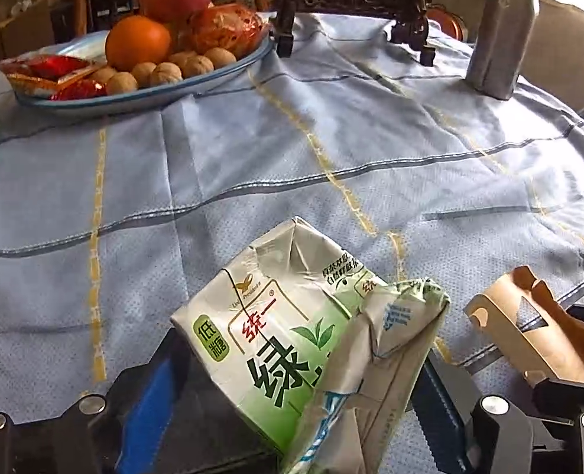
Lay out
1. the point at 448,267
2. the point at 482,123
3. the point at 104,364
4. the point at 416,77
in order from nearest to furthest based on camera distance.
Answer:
the point at 104,364 → the point at 448,267 → the point at 482,123 → the point at 416,77

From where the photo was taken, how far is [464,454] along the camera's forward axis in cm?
6.3

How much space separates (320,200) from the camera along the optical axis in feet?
0.724

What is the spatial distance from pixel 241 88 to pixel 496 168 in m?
0.242

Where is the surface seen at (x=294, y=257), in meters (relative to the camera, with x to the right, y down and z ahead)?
(0.001, 0.007, 0.122)

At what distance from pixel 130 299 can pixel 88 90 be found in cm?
22.5

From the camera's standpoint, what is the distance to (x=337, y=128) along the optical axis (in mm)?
285

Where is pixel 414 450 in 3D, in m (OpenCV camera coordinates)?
(0.049, 0.085, 0.120)

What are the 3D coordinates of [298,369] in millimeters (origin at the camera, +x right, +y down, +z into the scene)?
(2, 39, 101)

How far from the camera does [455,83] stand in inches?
16.07

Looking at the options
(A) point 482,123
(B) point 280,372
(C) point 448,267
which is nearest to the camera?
(B) point 280,372

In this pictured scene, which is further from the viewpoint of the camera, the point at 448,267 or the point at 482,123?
the point at 482,123

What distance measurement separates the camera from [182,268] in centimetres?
17.5

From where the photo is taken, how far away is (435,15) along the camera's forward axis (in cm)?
111.9

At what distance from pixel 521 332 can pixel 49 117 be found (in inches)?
15.66

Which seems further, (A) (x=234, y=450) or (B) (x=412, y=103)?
(B) (x=412, y=103)

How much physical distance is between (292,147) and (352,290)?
0.540 feet

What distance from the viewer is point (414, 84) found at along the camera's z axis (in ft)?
1.262

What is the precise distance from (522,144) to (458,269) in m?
0.217

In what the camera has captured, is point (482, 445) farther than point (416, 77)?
No

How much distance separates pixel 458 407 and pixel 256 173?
0.627 ft

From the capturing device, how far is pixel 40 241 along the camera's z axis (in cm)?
17.9

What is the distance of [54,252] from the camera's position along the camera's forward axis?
174mm
